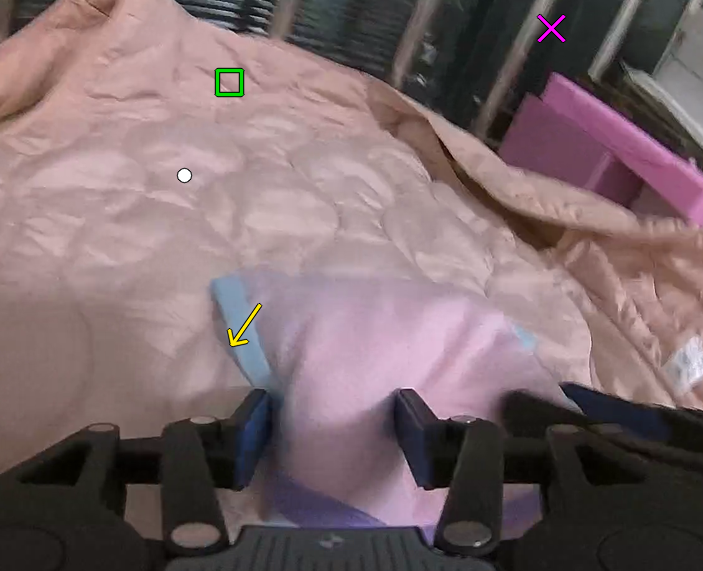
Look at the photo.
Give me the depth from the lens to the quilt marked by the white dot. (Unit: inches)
10.3 inches.

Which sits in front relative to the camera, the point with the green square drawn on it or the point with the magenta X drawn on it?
The point with the green square drawn on it.

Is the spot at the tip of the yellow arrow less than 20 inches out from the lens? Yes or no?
Yes.

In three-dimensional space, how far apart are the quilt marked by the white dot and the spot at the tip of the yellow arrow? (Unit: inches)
5.1 inches.

